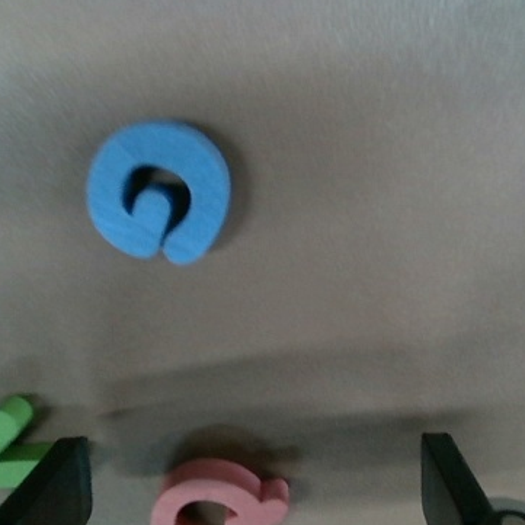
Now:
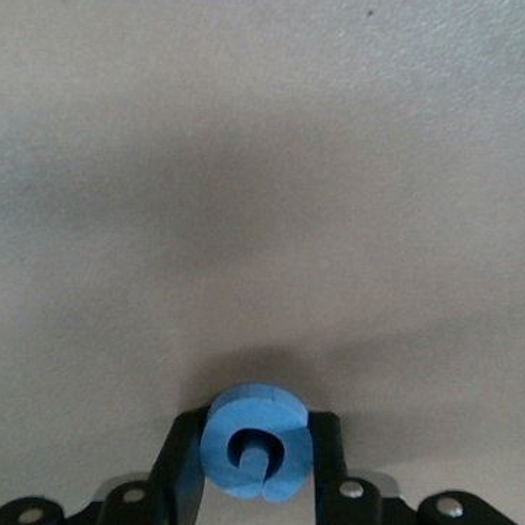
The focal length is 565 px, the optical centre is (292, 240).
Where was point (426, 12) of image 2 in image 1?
out of view
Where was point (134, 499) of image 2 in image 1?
on the gripper
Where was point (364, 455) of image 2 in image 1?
[264, 217]
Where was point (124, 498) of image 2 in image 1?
on the gripper
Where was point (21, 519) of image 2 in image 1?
on the gripper
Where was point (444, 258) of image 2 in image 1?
out of view
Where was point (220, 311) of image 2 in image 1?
[96, 11]
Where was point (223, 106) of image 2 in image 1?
out of view
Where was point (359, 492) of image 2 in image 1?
on the gripper
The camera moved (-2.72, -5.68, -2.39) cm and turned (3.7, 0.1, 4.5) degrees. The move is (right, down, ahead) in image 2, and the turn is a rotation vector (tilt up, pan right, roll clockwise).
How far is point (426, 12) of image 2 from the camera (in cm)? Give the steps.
Match in image 1: out of view, so can't triangulate
Estimated depth ≈ 13.1 cm
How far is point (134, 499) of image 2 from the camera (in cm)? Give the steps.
Match in image 1: it moves with the camera, so can't triangulate
Estimated depth ≈ 11.3 cm
